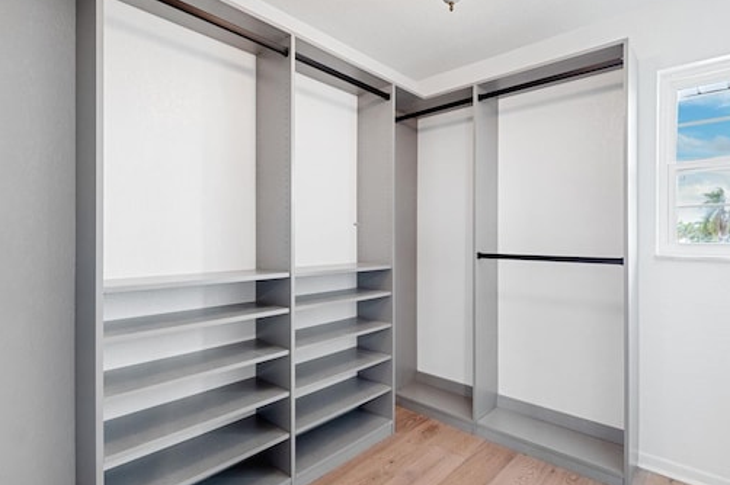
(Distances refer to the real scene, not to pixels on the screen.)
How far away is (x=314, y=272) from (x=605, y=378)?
6.27 ft

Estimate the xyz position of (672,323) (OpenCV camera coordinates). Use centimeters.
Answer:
(171, 45, 216)

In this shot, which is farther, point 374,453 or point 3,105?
point 374,453

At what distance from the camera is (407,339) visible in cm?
341

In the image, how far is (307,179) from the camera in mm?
2744

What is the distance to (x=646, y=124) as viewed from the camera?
2236mm

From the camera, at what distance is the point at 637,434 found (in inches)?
88.5

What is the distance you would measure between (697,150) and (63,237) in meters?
3.12

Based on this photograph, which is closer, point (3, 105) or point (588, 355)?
point (3, 105)

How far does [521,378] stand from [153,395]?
7.50 ft

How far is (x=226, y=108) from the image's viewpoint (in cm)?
231

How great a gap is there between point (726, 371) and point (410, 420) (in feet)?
6.25

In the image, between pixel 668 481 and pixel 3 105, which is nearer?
pixel 3 105

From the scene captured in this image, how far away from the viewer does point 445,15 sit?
2.52 metres

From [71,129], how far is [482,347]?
99.9 inches

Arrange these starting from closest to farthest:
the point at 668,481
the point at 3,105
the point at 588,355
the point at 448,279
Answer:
1. the point at 3,105
2. the point at 668,481
3. the point at 588,355
4. the point at 448,279

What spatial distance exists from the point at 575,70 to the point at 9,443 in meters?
3.21

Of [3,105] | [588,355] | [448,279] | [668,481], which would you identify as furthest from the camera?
[448,279]

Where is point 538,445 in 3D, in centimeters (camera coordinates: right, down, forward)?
(105, 121, 239)

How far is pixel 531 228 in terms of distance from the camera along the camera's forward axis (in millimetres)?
2795

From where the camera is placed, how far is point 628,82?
2052 mm

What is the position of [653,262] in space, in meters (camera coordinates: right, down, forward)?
(1.64, 0.11, 2.22)

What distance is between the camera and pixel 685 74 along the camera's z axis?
2.17m
